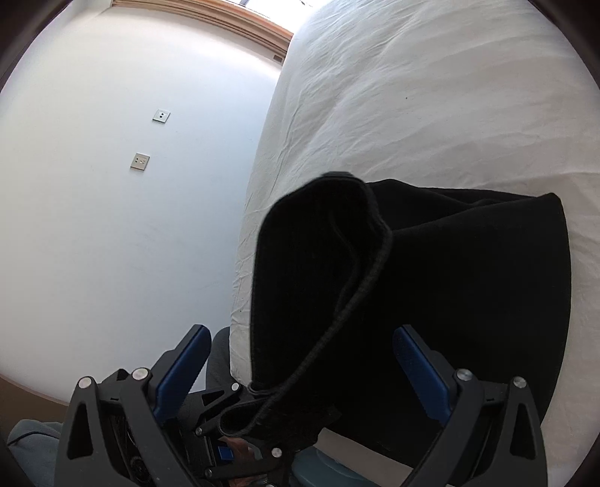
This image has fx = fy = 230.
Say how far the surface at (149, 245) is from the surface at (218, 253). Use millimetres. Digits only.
388
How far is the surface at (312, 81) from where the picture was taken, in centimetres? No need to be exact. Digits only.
42
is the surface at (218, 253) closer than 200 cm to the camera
Yes.
